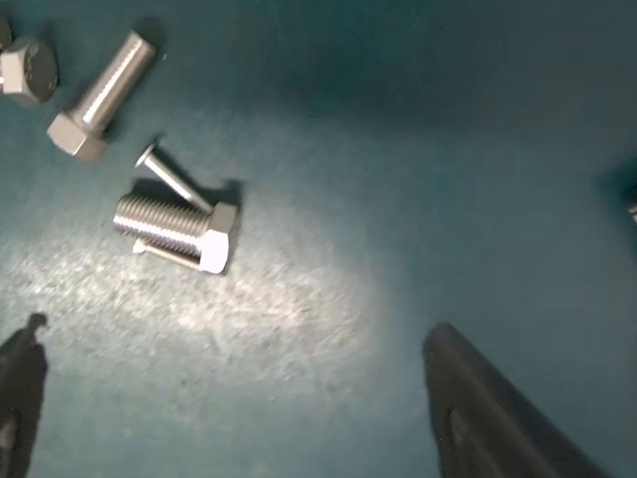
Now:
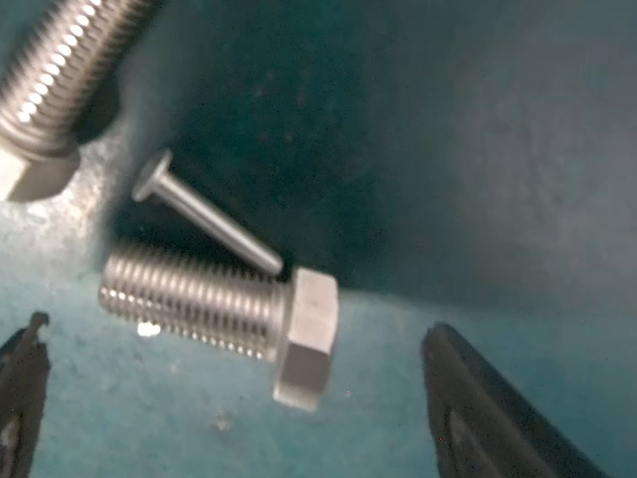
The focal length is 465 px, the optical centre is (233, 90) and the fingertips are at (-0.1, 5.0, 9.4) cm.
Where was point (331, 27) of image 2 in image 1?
[234, 80]
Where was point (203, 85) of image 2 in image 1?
[172, 113]
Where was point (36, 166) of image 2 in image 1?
[90, 141]
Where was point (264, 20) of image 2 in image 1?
[201, 78]
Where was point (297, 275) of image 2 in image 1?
[215, 207]
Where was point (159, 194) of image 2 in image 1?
[146, 166]
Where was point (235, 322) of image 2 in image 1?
[182, 233]
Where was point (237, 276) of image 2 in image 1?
[184, 211]
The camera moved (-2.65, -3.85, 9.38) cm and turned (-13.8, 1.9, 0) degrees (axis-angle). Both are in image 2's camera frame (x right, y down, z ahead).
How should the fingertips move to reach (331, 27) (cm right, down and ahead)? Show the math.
Match in image 1: (234, 80)
Lens distortion: small
Corrected for the turn = (234, 80) rotated by (13.8, -1.9, 0) degrees = (218, -35)
Disparity in x = 218 − 331 = -113 px
Pixels from centre = 218 − 233 = -15 px
Depth = (focal length × move right − pixels from centre × move ahead) / disparity = (465 × (-2.65) − (-15) × 9.38) / (-113) = (-1232.25 − (-140.7)) / (-113) = -1091.55 / (-113) = 9.7 cm
Right of the camera = (x − centre x) × depth / focal length = (331 − 233) × 9.7 / 465 = 2.0 cm
Down from the camera = (y − centre y) × depth / focal length = (27 − 90) × 9.7 / 465 = -1.3 cm
From the fingertips = (right, down, depth) − fingertips = (2.0, -1.3, 9.7) − (-0.1, 5.0, 9.4) = (2.1, -6.3, 0.3) cm
If I closed now, would that point be between the fingertips? no
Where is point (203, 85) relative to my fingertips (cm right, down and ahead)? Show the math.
Match in image 1: (172, 113)
Lens distortion: small
Corrected for the turn = (172, 113) rotated by (13.8, -1.9, 0) degrees = (155, 0)
Disparity in y = 0 − 85 = -85 px
Pixels from centre = 0 − 90 = -90 px
Depth = (focal length × move down − pixels from centre × move ahead) / disparity = (465 × (-3.85) − (-90) × 9.38) / (-85) = (-1790.25 − (-844.2)) / (-85) = -946.05 / (-85) = 11.1 cm
Right of the camera = (x − centre x) × depth / focal length = (203 − 233) × 11.1 / 465 = -0.7 cm
Down from the camera = (y − centre y) × depth / focal length = (85 − 90) × 11.1 / 465 = -0.1 cm
From the fingertips = (right, down, depth) − fingertips = (-0.7, -0.1, 11.1) − (-0.1, 5.0, 9.4) = (-0.6, -5.1, 1.7) cm
If I closed now, would that point be between the fingertips? no
